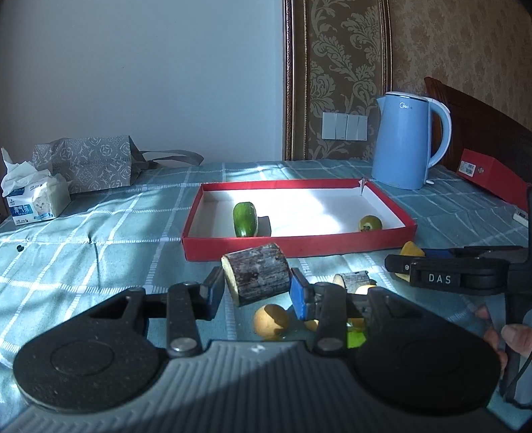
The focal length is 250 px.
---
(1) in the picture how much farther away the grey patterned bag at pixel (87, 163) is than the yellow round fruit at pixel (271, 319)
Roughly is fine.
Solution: 11 inches
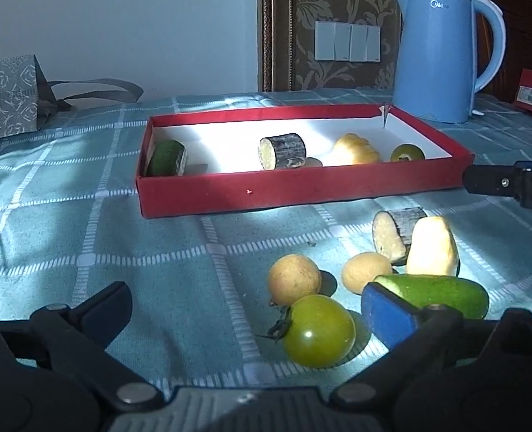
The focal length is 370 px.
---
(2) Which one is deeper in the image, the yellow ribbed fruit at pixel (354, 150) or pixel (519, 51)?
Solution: pixel (519, 51)
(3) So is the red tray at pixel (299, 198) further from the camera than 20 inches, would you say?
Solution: nope
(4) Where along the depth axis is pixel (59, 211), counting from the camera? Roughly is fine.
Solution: 11 inches
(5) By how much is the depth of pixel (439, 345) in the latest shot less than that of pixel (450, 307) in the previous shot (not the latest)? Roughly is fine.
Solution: 5 inches
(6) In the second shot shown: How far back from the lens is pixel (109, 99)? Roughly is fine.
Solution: 24 inches
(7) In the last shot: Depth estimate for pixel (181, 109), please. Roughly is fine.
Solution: 23 inches
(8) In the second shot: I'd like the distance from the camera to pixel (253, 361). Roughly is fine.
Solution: 7 inches
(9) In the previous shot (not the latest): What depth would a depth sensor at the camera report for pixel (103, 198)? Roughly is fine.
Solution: 18 inches
